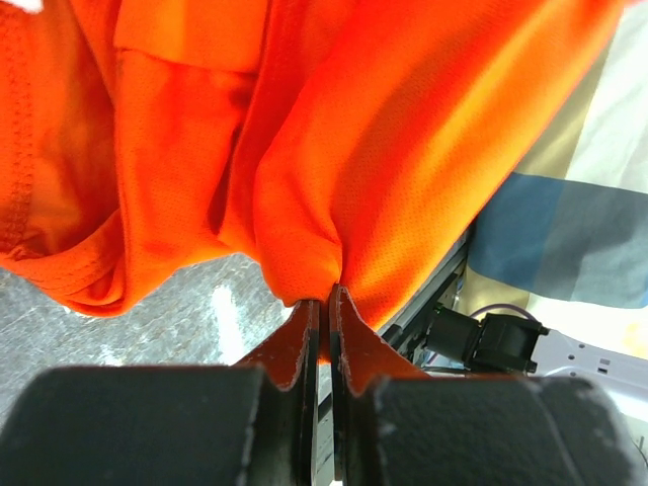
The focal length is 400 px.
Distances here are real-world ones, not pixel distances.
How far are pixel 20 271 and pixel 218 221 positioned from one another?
0.067m

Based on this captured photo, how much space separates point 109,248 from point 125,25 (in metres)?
0.073

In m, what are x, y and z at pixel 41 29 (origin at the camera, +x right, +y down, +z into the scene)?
(-0.086, -0.064, 0.117)

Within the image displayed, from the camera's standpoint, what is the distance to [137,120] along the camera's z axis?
13.2 centimetres

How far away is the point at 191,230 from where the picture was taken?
0.153 m

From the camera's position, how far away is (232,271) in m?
0.220

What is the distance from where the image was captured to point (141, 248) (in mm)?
140

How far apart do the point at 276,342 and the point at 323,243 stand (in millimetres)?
57

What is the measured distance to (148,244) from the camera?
5.57 inches

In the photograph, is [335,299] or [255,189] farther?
[255,189]

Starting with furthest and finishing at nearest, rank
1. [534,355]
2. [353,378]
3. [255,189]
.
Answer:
1. [534,355]
2. [255,189]
3. [353,378]

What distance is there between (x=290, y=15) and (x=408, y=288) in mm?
115

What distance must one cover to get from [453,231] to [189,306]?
0.441 feet

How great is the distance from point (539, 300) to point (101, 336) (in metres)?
0.551

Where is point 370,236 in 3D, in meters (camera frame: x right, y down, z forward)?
(0.014, -0.003, 0.139)

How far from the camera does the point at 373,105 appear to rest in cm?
13.9

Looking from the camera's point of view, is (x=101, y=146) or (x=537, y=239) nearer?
(x=101, y=146)

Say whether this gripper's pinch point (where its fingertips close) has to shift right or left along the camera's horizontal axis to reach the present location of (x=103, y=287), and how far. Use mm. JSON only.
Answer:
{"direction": "left", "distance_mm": 78}

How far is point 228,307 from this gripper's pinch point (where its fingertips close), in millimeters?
96

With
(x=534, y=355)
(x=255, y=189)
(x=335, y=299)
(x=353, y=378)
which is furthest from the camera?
(x=534, y=355)

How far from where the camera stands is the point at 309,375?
0.070 m

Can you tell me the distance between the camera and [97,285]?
13.8cm

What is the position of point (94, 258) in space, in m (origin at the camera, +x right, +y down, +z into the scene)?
(-0.080, 0.005, 0.134)

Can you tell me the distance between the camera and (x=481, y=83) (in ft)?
0.442

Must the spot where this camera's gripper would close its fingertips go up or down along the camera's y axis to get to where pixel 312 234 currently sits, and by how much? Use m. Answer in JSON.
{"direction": "up", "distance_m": 0.022}

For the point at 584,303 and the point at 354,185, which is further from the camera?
the point at 584,303

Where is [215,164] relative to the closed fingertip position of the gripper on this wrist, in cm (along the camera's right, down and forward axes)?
(-4.3, -5.0, 0.4)
